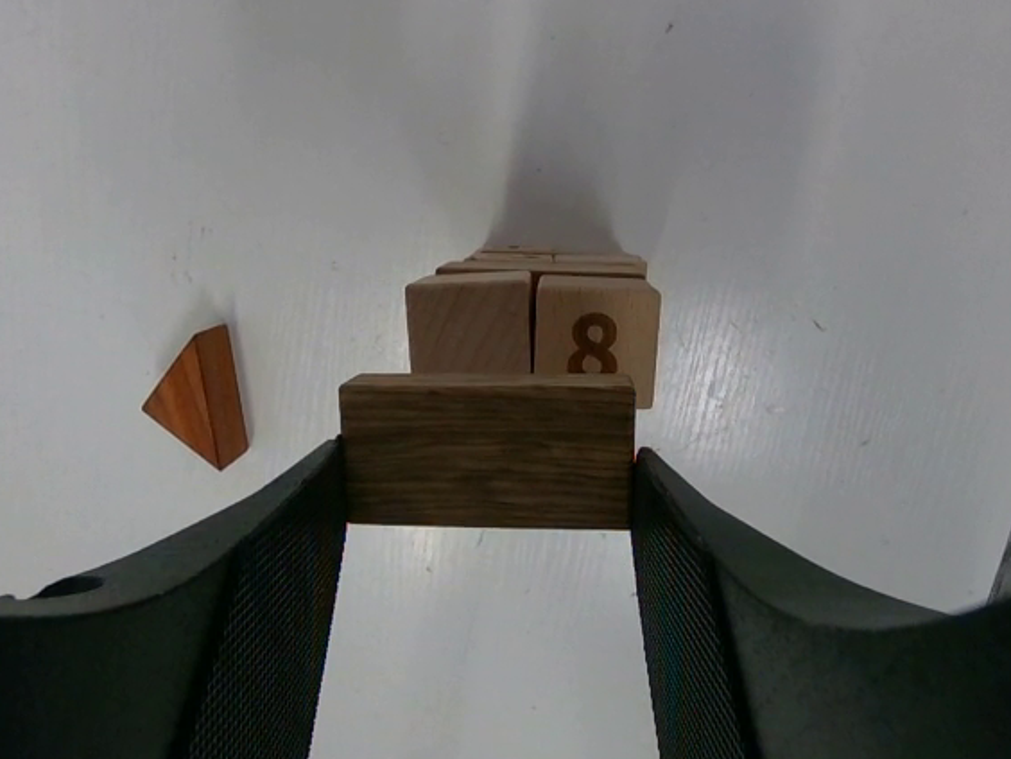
**A laser rangefinder at the camera fires one pulse that strikes both the small reddish-brown triangular block at pixel (196,404) and the dark brown block at pixel (483,451). Does the reflection off the small reddish-brown triangular block at pixel (196,404) come back later?**
yes

**To make 'the small reddish-brown triangular block at pixel (196,404) is ___ the camera than the dark brown block at pixel (483,451)' false, which would you put in the blank, closer to or farther from?**
closer to

**Which edge of the photo, right or left, is the small reddish-brown triangular block at pixel (196,404) farther from?**
right

